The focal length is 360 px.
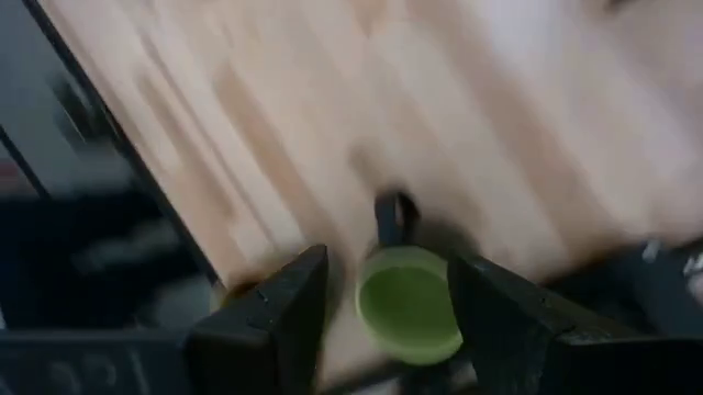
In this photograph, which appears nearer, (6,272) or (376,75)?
(376,75)

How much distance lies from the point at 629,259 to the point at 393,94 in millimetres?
232

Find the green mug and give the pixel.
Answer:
(409,302)

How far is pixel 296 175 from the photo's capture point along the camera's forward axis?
0.365 m

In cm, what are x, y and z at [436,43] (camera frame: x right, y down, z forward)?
(6.7, -13.1, 29.4)

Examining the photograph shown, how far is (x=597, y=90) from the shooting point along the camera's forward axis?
0.867 ft

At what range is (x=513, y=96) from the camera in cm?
28.4

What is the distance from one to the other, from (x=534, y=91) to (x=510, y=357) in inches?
10.38

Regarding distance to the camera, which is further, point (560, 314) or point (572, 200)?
point (572, 200)

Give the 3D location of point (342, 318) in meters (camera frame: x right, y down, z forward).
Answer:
(-0.015, 0.128, 0.385)

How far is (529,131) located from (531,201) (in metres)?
0.058

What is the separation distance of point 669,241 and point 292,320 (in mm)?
324

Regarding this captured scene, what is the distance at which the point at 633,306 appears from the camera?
0.266 meters

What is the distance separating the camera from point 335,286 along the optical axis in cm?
37.6

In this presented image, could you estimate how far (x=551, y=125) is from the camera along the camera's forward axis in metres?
0.279

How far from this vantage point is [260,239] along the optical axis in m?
0.398

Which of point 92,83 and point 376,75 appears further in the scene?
point 92,83

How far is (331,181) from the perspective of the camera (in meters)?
0.354
